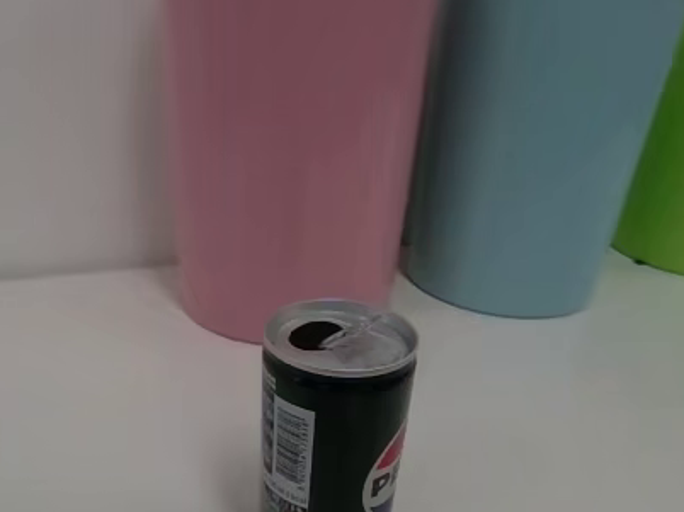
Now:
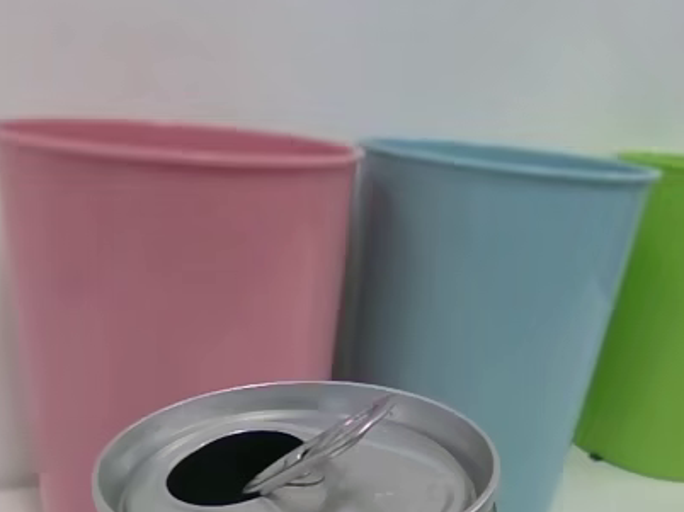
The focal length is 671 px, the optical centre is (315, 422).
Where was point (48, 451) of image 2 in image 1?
[188, 204]
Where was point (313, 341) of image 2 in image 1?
[405, 105]
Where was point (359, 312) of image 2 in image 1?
[438, 101]
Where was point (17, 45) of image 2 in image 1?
out of view
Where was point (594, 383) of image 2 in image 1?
[647, 192]
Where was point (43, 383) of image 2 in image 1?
[188, 140]
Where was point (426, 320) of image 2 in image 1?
[498, 99]
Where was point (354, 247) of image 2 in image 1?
[436, 40]
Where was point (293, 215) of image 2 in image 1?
out of view
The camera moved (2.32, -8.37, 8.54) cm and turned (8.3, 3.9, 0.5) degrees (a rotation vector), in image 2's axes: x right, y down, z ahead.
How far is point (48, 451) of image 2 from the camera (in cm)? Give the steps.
Same point in image 1: (188, 204)
Lens distortion: small
Without the rotation = (188, 204) rotated by (-8.3, -3.9, -0.5) degrees = (144, 306)
Shift in y = 306 - 451 = -145 px
Pixels from centre = 306 - 422 = -116 px
Depth = (focal length × move down - pixels from centre × move ahead) / shift = (671 × (-8.37) - (-116) × 8.54) / (-145) = (-5616.27 - (-990.64)) / (-145) = -4625.63 / (-145) = 31.9 cm
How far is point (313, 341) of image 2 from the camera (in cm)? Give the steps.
Same point in image 1: (405, 105)
Lens distortion: small
Without the rotation = (405, 105) rotated by (-8.3, -3.9, -0.5) degrees = (353, 218)
Shift in y = 218 - 341 = -123 px
Pixels from centre = 218 - 422 = -204 px
Depth = (focal length × move down - pixels from centre × move ahead) / shift = (671 × (-8.37) - (-204) × 8.54) / (-123) = (-5616.27 - (-1742.16)) / (-123) = -3874.11 / (-123) = 31.5 cm
